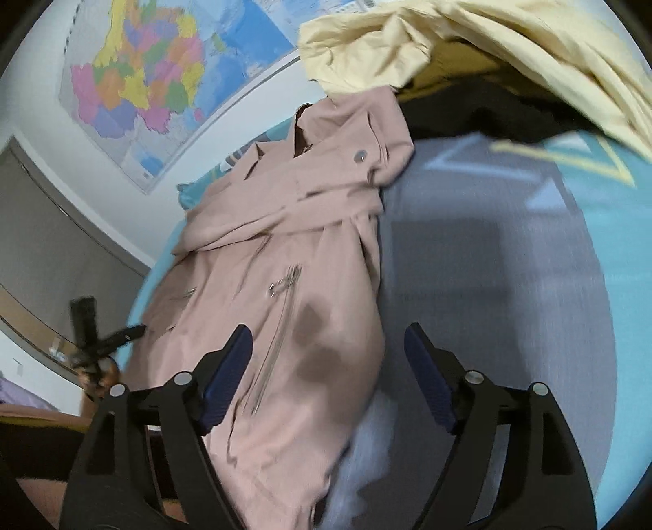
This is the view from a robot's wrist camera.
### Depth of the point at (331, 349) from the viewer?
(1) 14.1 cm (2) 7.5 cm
1

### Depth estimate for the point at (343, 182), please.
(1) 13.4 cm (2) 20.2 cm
2

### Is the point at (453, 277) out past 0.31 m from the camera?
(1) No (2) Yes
1

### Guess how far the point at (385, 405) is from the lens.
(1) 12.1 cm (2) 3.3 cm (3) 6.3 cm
1

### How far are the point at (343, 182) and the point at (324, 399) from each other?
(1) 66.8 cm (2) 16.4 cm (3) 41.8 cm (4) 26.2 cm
2

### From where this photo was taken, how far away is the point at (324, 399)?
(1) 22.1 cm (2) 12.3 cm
2

